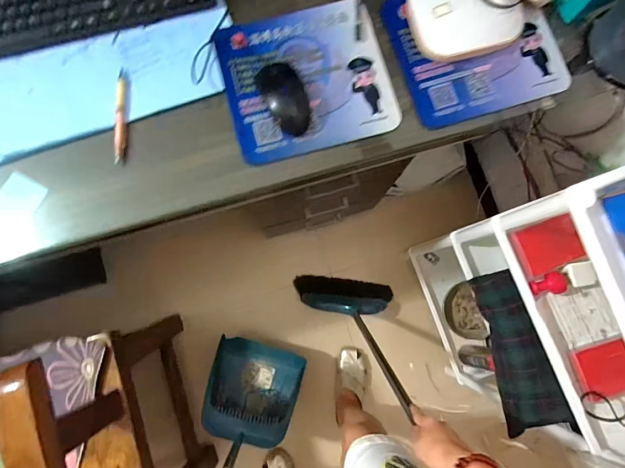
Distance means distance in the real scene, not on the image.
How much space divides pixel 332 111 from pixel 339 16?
0.15 meters

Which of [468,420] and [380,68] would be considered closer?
[380,68]

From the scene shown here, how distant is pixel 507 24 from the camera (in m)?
0.55

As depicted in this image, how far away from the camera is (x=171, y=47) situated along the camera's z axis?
21.65 inches

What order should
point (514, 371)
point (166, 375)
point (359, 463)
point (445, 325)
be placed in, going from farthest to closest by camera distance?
point (445, 325) > point (166, 375) > point (514, 371) > point (359, 463)

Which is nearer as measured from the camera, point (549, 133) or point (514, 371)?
point (514, 371)

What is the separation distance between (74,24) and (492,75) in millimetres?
629

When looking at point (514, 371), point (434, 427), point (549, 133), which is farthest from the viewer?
point (549, 133)

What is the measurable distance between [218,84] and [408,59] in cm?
29.1

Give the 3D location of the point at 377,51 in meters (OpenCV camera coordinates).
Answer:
(0.098, -0.276, 0.559)

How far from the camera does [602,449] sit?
0.61 m

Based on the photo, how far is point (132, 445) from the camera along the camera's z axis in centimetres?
75.3

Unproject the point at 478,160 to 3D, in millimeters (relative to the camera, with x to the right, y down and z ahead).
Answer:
(598, -263, 1326)

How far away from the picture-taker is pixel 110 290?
1.29 m

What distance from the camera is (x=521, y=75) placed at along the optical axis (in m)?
0.57

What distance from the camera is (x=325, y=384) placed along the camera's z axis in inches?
49.02

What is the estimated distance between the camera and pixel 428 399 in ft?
4.04

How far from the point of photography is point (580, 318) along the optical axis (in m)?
0.66

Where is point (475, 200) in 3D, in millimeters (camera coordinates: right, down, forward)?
(556, -116, 1258)

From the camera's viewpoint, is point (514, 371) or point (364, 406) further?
point (364, 406)

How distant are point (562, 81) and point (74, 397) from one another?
104.9cm

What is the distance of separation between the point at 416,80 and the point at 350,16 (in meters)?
0.14

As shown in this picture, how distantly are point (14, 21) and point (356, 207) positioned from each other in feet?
2.65
